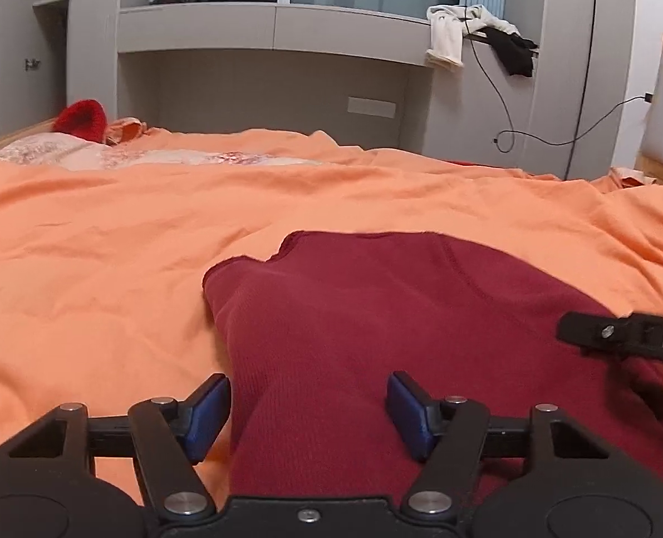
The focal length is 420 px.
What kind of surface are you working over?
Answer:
A bed with an orange cover
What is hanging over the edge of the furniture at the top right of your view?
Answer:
A white piece of cloth and a black one are hanging there, with a dark cable beside them.
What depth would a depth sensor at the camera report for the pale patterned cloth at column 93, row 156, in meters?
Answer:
0.732
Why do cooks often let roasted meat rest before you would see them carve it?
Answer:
Resting helps the meat hold on to its juices when it is cut.
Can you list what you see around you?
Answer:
I see a dark red garment, orange bedding, a pale patterned cloth, a bright red item, grey furniture, a cable, and some white and black cloth items.
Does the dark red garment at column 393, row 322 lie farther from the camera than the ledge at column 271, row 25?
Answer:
nope
